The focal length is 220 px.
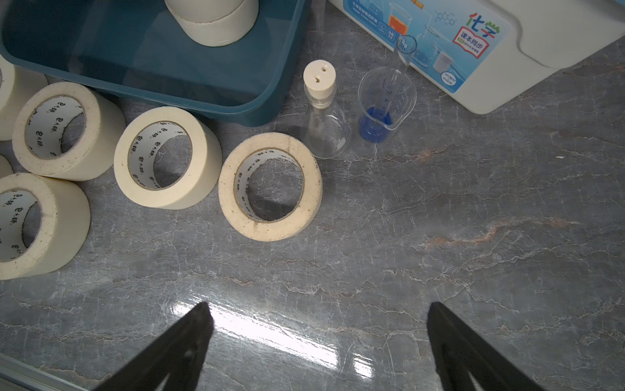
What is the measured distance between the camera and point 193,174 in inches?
10.10

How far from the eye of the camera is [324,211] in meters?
0.275

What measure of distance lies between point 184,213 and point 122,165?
3.41 inches

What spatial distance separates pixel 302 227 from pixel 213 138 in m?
0.160

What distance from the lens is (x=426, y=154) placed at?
0.279 meters

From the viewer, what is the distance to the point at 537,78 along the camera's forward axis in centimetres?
19.8

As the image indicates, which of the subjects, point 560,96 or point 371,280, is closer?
point 371,280

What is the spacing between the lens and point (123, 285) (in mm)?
276

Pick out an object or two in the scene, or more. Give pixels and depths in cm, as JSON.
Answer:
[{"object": "table", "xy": [439, 237], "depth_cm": 26.1}]

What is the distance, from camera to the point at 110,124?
0.290 metres

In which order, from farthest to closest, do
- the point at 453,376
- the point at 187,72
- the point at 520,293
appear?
the point at 187,72
the point at 520,293
the point at 453,376

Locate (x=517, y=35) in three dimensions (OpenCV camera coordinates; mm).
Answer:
(162, -117, 178)

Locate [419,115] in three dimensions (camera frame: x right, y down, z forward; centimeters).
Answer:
(13.2, -9.0, 28.7)

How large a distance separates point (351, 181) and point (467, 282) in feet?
0.558

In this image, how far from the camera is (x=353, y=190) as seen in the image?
27.7cm

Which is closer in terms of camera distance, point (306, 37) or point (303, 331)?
point (303, 331)

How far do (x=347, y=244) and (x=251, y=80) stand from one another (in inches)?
9.63

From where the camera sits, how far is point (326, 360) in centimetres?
24.7
